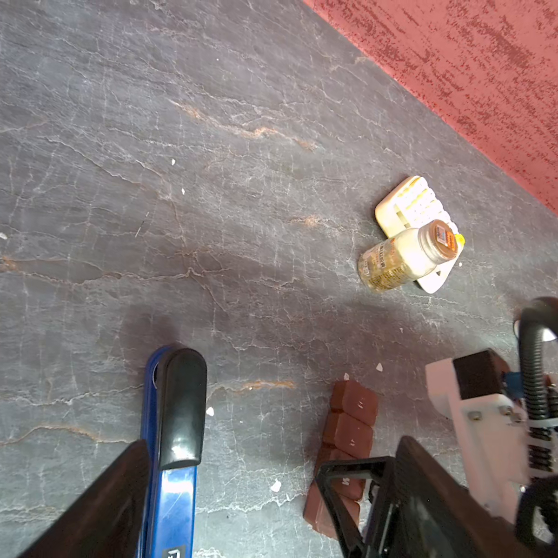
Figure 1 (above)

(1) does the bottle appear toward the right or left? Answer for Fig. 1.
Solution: right
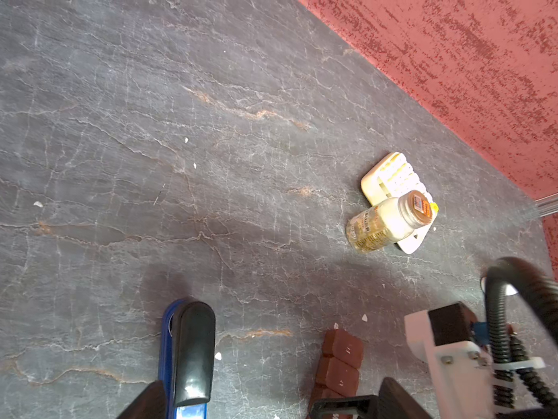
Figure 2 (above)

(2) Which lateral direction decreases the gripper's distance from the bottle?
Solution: right
